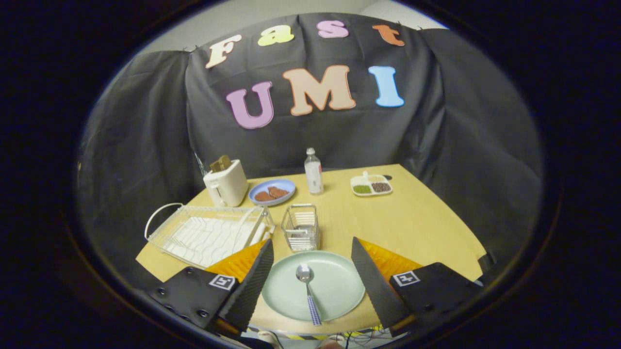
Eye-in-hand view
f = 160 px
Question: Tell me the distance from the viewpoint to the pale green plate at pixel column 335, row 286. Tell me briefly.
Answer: Around 9.7 inches.

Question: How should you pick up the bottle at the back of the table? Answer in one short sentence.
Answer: Grip it gently around the body and keep it upright so it doesn't tip over.

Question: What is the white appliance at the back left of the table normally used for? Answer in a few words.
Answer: Toasting slices of bread

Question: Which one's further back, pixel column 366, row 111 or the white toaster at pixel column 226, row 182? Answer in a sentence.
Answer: It would be pixel column 366, row 111.

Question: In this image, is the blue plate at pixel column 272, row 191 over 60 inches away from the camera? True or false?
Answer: False.

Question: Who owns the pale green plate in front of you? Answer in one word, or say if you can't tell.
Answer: Unknown

